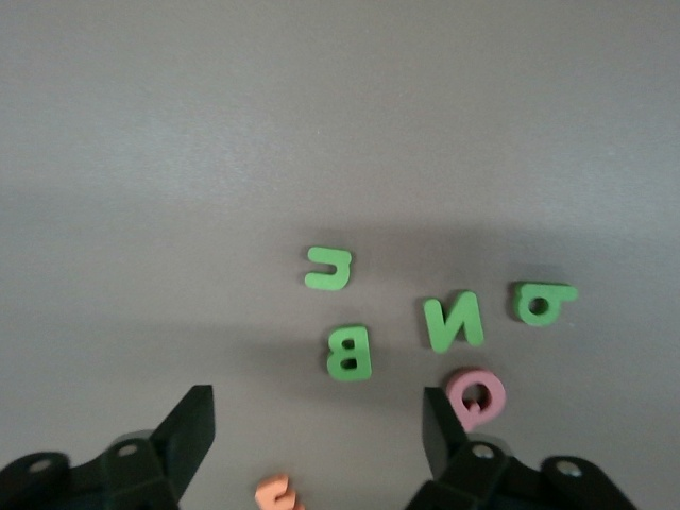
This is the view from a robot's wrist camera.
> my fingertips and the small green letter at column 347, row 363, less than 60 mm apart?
nope
